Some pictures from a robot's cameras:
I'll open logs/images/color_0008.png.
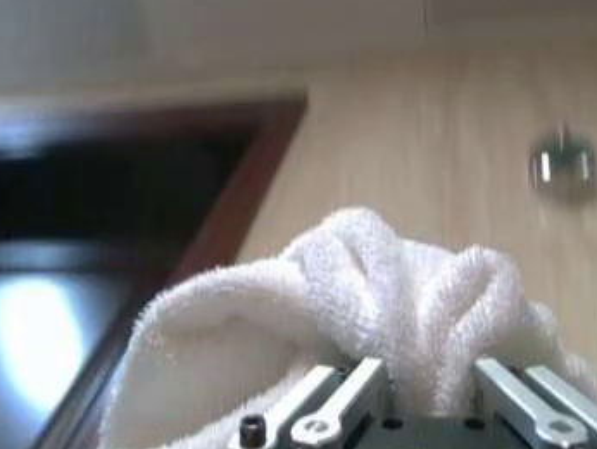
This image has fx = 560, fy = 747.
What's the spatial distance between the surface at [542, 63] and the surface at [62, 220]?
Close to 35.2 in.
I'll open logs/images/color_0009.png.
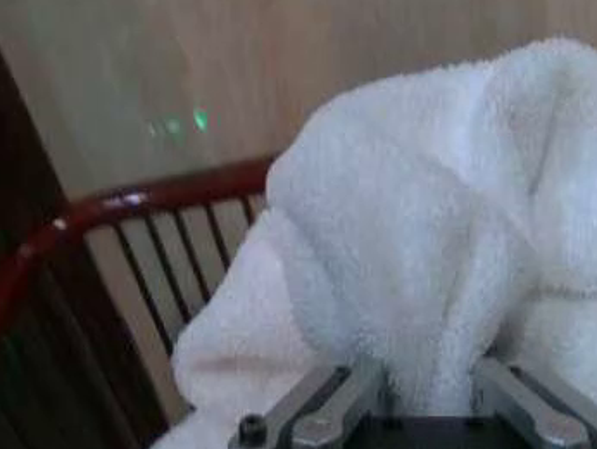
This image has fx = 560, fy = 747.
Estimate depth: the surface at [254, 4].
Its depth is about 16.7 in.
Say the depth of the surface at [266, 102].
That's 18.0 in.
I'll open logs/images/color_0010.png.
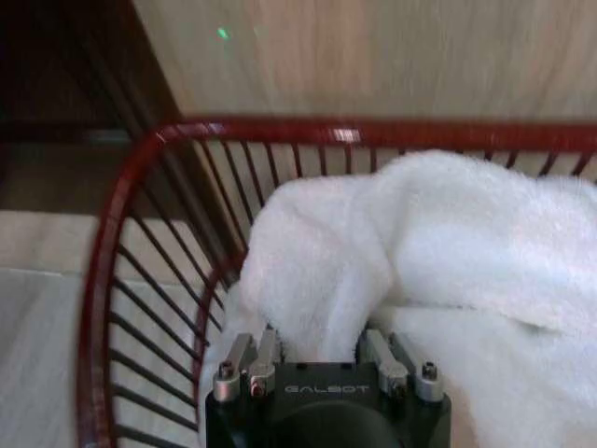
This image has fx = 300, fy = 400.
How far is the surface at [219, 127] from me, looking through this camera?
9.2 in or so.
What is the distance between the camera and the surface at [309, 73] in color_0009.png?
Roughly 17.2 in from the viewpoint.
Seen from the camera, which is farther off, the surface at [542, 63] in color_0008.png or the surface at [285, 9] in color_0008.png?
The surface at [285, 9] in color_0008.png is deeper.
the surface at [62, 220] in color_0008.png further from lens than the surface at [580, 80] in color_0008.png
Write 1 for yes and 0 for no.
1
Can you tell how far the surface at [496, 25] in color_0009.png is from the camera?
Maybe 15.6 in.
